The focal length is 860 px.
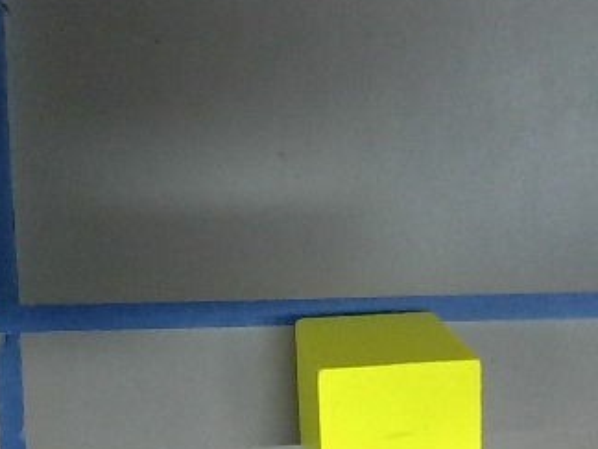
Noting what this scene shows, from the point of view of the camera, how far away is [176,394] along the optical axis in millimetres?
306

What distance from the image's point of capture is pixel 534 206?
312 mm

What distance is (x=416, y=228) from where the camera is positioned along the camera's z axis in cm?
30.7

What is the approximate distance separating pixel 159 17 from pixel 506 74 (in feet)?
0.389

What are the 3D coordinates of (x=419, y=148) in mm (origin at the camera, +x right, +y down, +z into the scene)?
(41, -26, 302)

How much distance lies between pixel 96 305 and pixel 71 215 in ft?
0.110

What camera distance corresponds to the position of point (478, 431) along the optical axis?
0.269m

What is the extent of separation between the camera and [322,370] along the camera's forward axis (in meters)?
0.260

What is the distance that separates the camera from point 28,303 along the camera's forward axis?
0.292 metres

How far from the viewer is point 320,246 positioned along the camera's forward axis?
304 millimetres

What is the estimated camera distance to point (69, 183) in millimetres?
286

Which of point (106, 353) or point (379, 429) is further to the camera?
point (106, 353)

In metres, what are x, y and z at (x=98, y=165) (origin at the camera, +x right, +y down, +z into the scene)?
(-0.068, -0.020, 0.287)

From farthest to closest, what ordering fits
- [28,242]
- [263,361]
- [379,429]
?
[263,361]
[28,242]
[379,429]

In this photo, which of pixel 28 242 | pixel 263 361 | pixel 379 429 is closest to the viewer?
pixel 379 429

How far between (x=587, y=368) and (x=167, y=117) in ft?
0.582

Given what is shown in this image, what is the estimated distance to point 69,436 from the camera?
30.3 centimetres

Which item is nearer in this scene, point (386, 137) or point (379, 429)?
point (379, 429)

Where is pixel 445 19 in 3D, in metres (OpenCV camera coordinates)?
(0.048, -0.068, 0.295)

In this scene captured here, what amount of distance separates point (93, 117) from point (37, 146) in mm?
21

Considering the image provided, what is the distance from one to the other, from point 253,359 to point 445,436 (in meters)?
0.075

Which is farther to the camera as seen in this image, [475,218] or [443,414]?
[475,218]
